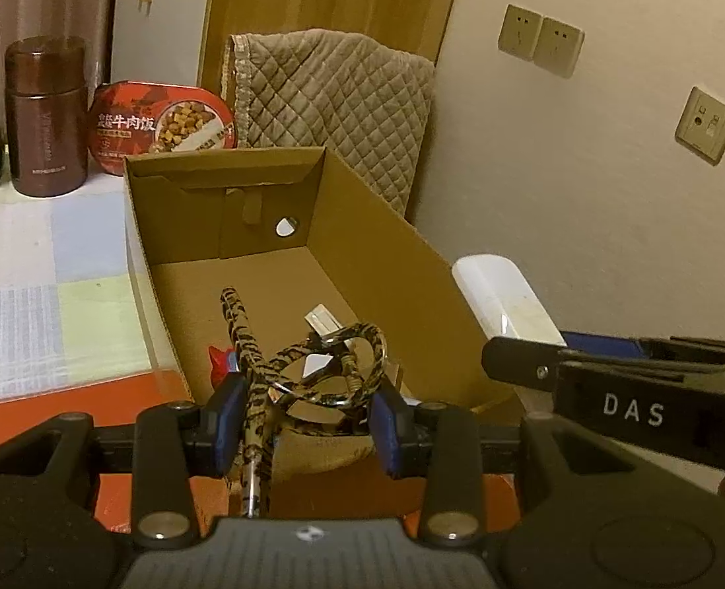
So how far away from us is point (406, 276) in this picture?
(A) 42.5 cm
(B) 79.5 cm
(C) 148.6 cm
(A)
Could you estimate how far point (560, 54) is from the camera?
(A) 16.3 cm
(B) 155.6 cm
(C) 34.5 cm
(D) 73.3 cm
(D)
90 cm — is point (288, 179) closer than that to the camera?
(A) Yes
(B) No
(A)
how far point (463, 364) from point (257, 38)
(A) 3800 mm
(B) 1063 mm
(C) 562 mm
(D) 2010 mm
(C)
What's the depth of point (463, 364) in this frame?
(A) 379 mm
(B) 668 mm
(A)
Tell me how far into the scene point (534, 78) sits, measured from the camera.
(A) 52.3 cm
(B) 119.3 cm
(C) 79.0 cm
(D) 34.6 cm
(C)
